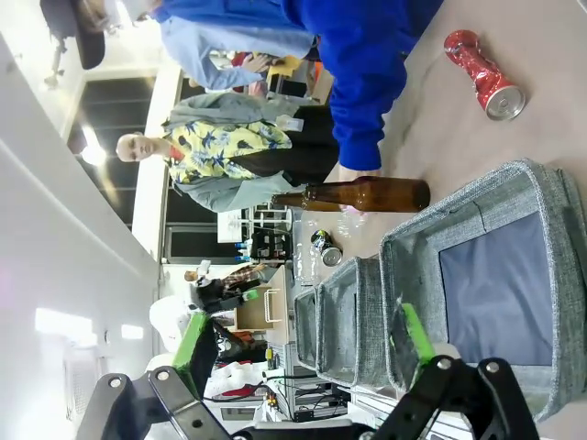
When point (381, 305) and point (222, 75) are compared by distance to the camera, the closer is point (381, 305).
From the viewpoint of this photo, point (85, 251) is 2.8 m away.
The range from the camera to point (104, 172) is 4.4 m.
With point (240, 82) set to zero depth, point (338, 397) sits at 1.0 m.
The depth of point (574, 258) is 0.2 m.
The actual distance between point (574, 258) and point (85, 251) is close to 3.4 m.
